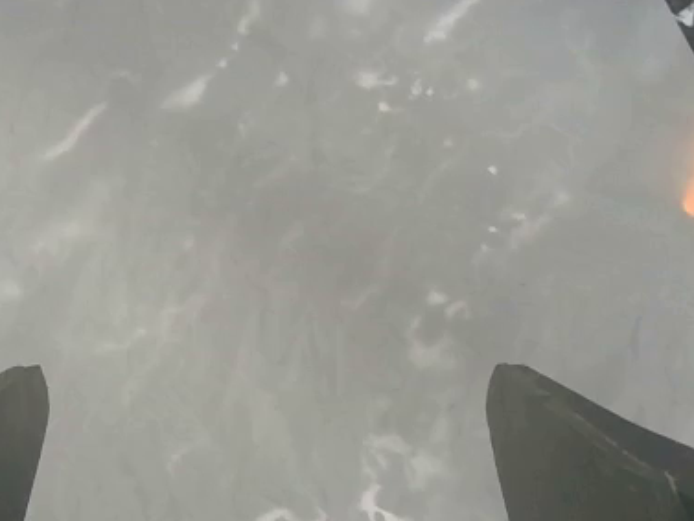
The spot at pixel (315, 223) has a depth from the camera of 41.6 centimeters.
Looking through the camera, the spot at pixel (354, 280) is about 40.8 centimeters away.
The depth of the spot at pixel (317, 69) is 44.0 centimeters.
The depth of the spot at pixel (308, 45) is 44.4 centimeters.
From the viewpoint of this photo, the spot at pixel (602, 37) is 43.3 centimeters away.
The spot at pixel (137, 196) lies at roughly 42.3 centimeters from the camera.
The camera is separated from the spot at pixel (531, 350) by 39.5 centimeters.
